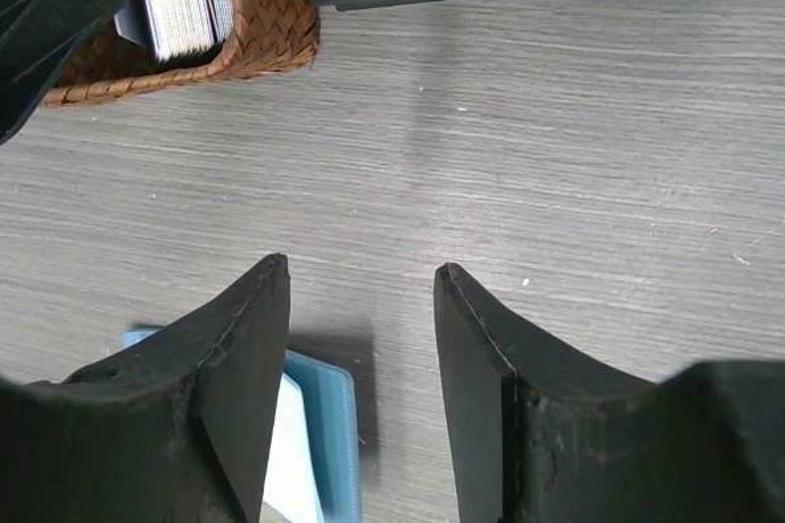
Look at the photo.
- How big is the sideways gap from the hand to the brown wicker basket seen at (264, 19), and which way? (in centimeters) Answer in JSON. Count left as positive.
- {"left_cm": 3.8}
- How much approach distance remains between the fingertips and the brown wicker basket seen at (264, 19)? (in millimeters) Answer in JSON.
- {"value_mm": 110}
